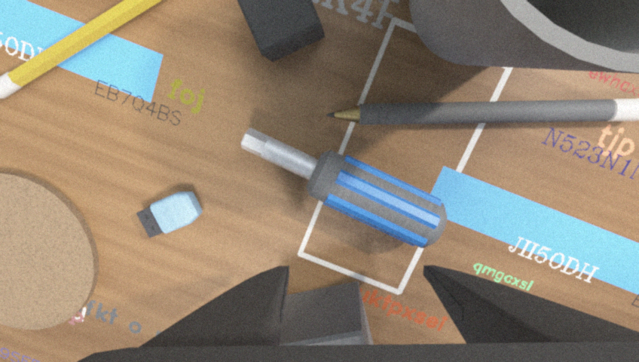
Can you tell me how I should move the hand, sideways, vertically and forward or back, to get to the block located at (325, 317), in millimetres? Reply in plain English. Relative to the gripper's fingertips, the block located at (325, 317) is positioned 12 millimetres to the left, 23 millimetres down and 5 millimetres forward.
Give me the depth of the coaster located at (42, 255). In millimetres, please. Reply in plain English. In this image, the depth of the coaster located at (42, 255) is roughly 180 millimetres.
Depth reading at the block located at (282, 26), in millimetres? Reply in plain English. Relative to the camera, the block located at (282, 26) sits at a depth of 128 millimetres.
Tell the distance of the fingers tips to the pencil located at (72, 44). In millimetres, please. Reply in plain English. Measured at the fingertips, my distance to the pencil located at (72, 44) is 158 millimetres.
In this picture, the plug located at (169, 213) is left of the gripper or right? Reply in plain English. The lateral correction needed for the plug located at (169, 213) is to the left.
What left-right shift would put the TCP in line with the pen located at (492, 111), in millimetres? Reply in plain English. Lining my fingers up with the pen located at (492, 111) takes a sideways move of 57 millimetres to the right.
relative position of the point at (23, 25) wrt fingertips in gripper coords
In millimetres, please. Reply in plain English. To land the fingertips on the point at (23, 25), translate the gripper 151 millimetres to the left, 106 millimetres up and 35 millimetres forward.
Must the jaws be moved left so they line up with the block located at (282, 26)? Write 1 for yes and 0 for no. 1
